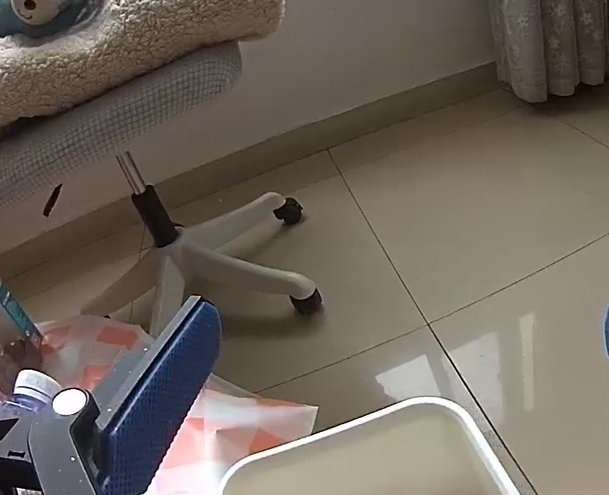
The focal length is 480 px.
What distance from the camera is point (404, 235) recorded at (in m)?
0.98

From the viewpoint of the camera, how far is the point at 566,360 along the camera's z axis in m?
0.63

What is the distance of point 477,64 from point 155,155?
101.6 cm

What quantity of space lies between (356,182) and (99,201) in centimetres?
79.5

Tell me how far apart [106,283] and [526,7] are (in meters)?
1.31

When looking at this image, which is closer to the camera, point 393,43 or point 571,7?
point 571,7

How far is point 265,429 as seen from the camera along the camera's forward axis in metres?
0.48

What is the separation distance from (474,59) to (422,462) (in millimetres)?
1278

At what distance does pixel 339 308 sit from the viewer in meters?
0.88

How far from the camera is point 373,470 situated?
404mm

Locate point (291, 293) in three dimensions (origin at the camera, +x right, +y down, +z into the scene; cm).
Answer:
(-2.5, 8.1, 85.7)

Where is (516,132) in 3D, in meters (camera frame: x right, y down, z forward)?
(0.548, -0.294, 1.138)

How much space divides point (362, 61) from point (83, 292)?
1024 millimetres

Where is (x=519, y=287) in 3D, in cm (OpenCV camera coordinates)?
(36.4, 7.7, 76.7)

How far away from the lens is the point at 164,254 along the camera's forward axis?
0.92 m

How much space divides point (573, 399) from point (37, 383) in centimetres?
63.5

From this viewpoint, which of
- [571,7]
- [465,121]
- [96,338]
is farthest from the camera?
[465,121]

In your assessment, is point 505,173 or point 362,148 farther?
point 362,148

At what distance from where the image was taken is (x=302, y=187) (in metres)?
1.28

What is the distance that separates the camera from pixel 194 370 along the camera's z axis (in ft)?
0.35

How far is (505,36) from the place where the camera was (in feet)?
3.64

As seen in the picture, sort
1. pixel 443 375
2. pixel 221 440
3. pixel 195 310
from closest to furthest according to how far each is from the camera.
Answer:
pixel 195 310, pixel 221 440, pixel 443 375

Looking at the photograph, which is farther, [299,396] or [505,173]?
[505,173]
